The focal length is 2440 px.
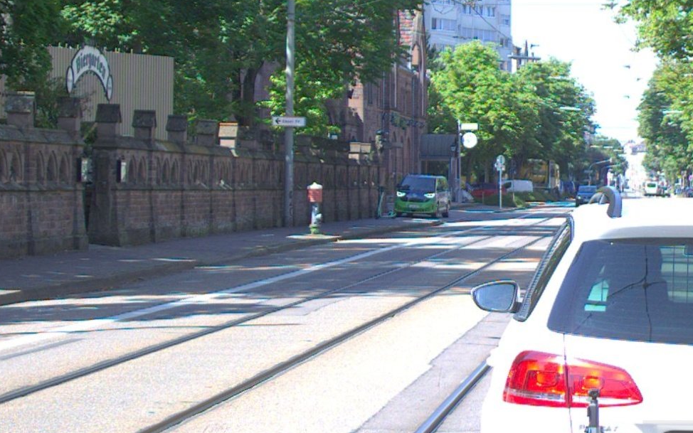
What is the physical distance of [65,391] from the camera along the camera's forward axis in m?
17.6

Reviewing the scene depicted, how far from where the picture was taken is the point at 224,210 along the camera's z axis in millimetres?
59929

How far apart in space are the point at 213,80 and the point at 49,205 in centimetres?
2924

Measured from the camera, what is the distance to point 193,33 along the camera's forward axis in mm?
66538

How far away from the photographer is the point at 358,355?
21230 mm

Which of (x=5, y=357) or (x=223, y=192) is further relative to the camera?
(x=223, y=192)

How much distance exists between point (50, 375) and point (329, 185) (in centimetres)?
5904

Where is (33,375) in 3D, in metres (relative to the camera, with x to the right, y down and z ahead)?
(-2.40, 1.22, 18.84)

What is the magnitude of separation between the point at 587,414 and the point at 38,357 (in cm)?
1360

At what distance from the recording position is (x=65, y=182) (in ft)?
145

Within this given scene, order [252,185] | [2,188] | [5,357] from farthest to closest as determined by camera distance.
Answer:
[252,185] > [2,188] > [5,357]

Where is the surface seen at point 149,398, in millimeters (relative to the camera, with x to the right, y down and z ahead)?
(-1370, 1260, 17060)

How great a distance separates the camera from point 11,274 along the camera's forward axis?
3598 centimetres

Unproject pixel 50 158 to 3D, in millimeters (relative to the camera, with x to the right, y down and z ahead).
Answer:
(-5273, -1035, 43781)

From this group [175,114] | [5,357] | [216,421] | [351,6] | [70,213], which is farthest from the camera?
[351,6]

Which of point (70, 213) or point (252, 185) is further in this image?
point (252, 185)

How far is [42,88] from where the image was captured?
4726 centimetres

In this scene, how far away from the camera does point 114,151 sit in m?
47.8

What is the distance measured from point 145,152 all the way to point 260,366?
3156 centimetres

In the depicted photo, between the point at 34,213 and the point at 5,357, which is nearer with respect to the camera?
the point at 5,357

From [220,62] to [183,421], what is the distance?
2507 inches

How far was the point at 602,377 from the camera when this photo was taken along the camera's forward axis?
7.10m

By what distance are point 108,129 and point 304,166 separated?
23.1m
